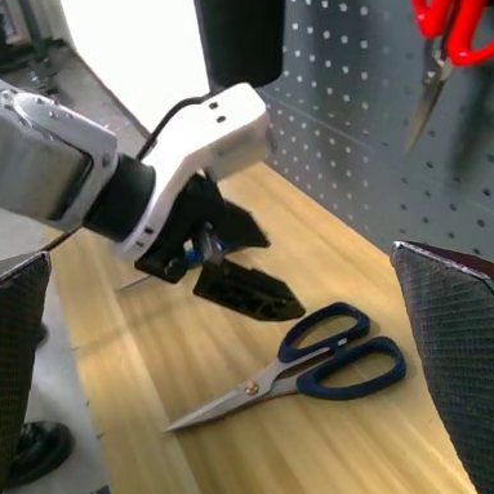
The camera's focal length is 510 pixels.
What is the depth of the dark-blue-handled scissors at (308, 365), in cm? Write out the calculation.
Physical size ~ 15.4 cm
Endpoints: (184, 415), (382, 336)
Size in the image = sqrt((382 - 184)**2 + (415 - 336)**2) = 213 px
Distance = focal length * physical size / size in the image = 510 * 15.4 / 213 = 36.9 cm
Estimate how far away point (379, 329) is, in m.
0.388
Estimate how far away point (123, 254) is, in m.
0.296
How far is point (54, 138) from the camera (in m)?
0.257
